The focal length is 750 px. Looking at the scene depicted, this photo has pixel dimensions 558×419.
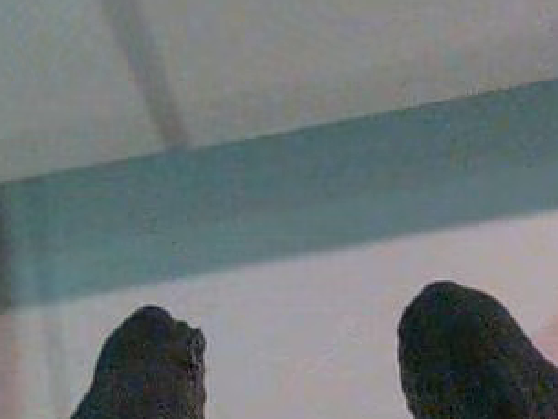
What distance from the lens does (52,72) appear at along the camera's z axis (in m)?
0.432

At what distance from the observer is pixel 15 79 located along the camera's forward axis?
434 mm

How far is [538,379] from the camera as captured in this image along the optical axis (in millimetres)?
74

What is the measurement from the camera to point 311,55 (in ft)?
1.537

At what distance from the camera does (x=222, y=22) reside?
41.5cm

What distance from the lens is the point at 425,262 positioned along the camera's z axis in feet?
2.124

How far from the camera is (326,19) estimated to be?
0.430 meters

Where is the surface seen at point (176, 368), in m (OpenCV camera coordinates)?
(-0.012, 0.019, 0.084)

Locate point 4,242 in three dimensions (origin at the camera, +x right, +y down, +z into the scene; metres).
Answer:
(-0.251, 0.030, 0.665)

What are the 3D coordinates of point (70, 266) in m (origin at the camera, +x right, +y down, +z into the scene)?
(-0.189, 0.052, 0.661)

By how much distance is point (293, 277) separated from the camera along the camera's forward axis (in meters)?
0.650

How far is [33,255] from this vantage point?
65.9cm
